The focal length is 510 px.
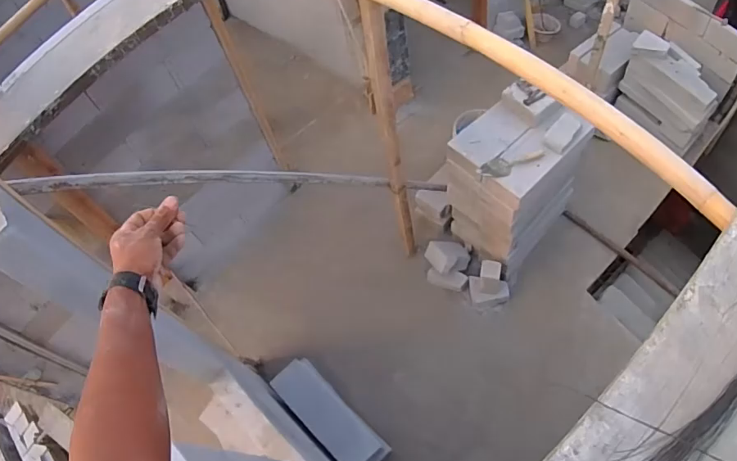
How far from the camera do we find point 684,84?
8.264 feet

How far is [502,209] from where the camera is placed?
81.81 inches

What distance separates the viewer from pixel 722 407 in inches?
23.16

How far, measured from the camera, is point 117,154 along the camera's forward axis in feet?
6.465

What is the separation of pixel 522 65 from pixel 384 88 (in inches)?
29.07

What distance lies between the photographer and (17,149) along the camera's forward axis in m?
1.174

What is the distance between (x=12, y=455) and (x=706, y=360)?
3.942 ft

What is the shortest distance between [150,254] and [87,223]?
1798 mm

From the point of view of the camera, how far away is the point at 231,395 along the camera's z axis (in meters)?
1.759

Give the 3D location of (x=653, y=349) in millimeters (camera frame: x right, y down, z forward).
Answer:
(434, 167, 663)

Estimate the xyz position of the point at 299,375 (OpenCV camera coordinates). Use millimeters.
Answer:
(-319, 651, 2216)

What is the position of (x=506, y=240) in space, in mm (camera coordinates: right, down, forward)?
(644, 40, 2314)

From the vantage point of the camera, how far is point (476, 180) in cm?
210.8

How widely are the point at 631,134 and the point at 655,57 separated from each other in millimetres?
2296

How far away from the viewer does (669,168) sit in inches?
34.30

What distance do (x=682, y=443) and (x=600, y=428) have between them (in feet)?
0.438

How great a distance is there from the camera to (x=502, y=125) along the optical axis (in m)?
2.125
